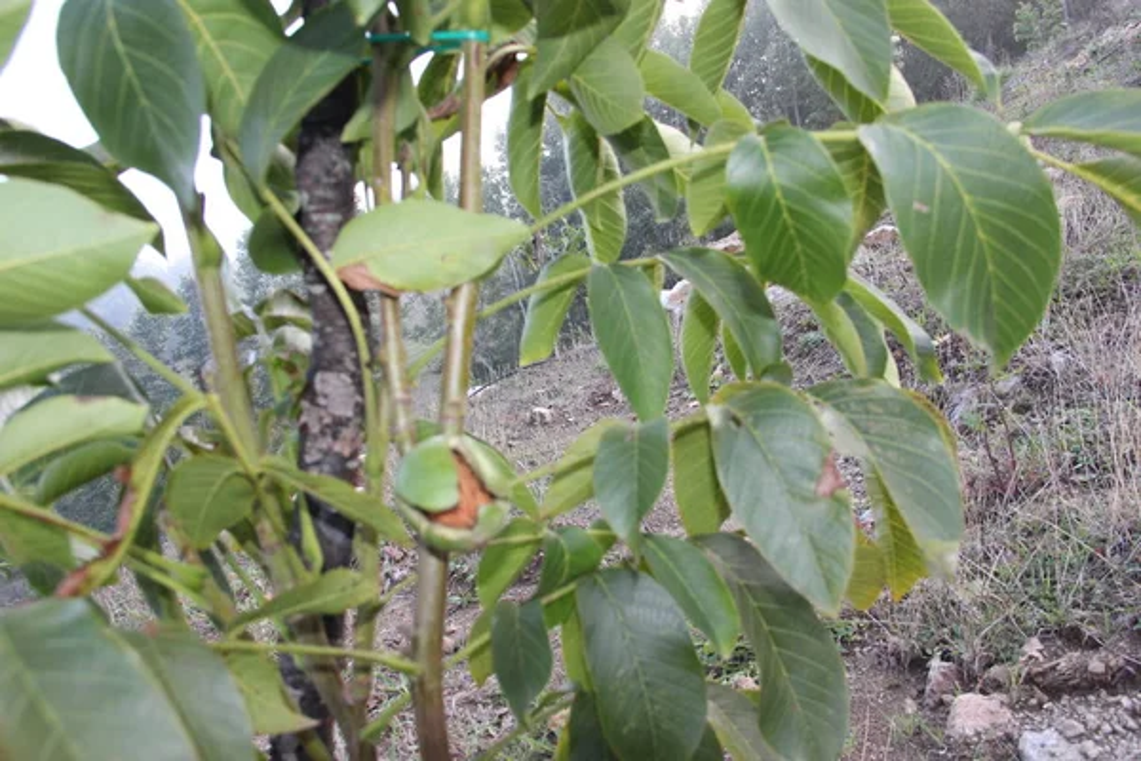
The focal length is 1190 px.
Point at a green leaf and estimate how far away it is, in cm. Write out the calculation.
Location: (970, 219)
Endpoints: (919, 109), (1025, 337)
Apparent span = √((1025 - 919)² + (337 - 109)²) = 251 px
Real span ≈ 12.8 cm
Depth = focal length × real span / apparent span = 1190 × 12.8 / 251 = 60.7 cm
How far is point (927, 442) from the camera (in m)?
0.644
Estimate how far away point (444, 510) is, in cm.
59.4
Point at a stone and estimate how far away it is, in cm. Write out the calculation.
Location: (980, 718)
Endpoints: (947, 718), (1016, 725)
Apparent span = √((1016 - 947)² + (725 - 718)²) = 69 px
Real span ≈ 11.1 cm
Depth = focal length × real span / apparent span = 1190 × 11.1 / 69 = 191.4 cm
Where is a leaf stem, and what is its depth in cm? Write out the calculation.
Location: (320, 651)
Endpoints: (210, 643), (419, 666)
Apparent span = √((419 - 210)² + (666 - 643)²) = 210 px
Real span ≈ 11.0 cm
Depth = focal length × real span / apparent span = 1190 × 11.0 / 210 = 62.3 cm
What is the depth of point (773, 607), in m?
0.702
